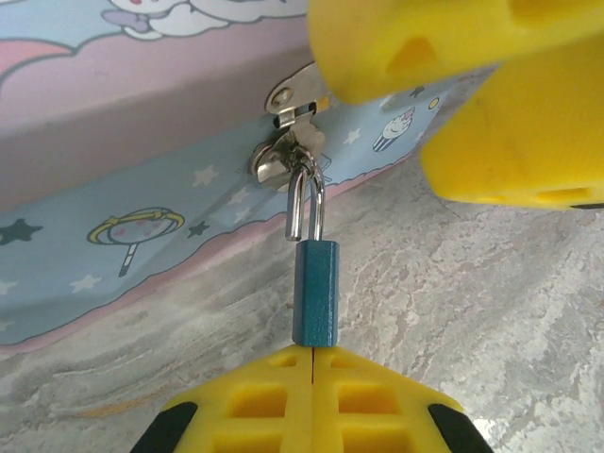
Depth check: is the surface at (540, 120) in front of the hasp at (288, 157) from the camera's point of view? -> yes
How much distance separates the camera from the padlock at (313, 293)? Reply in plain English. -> In camera coordinates, the padlock at (313, 293) has a depth of 0.090 m.
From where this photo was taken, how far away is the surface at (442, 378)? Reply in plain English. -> Relative to the camera, the surface at (442, 378) sits at a depth of 0.117 m.
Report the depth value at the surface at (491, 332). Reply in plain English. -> The depth of the surface at (491, 332) is 0.129 m.
